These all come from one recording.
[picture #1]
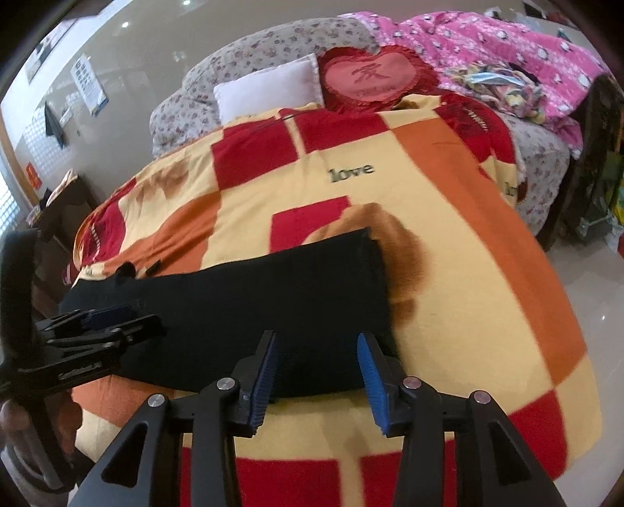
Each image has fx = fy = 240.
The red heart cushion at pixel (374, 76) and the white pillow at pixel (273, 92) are 346 millimetres apart.
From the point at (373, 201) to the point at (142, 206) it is 409 millimetres.
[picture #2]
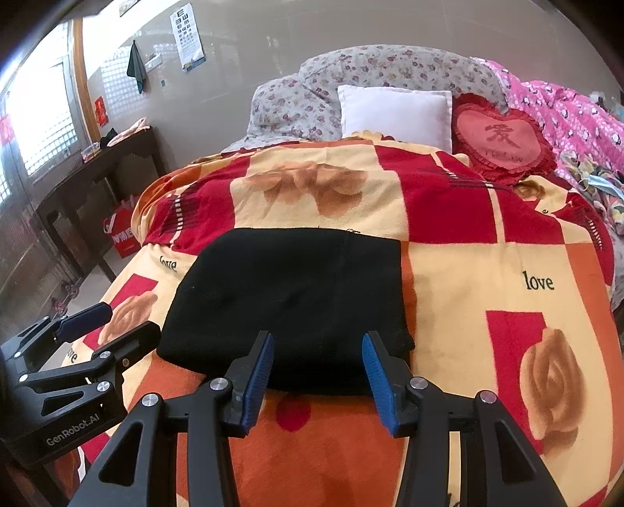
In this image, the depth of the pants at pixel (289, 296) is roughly 192 millimetres.
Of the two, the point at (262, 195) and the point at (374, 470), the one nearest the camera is the point at (374, 470).
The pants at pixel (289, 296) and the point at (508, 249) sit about 275 millimetres from each other.
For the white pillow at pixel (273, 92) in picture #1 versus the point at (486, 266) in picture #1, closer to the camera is the point at (486, 266) in picture #1.
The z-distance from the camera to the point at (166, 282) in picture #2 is 301 millimetres.
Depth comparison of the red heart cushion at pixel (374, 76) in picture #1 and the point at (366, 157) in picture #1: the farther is the red heart cushion at pixel (374, 76) in picture #1.
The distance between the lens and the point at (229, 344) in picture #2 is 161 millimetres.
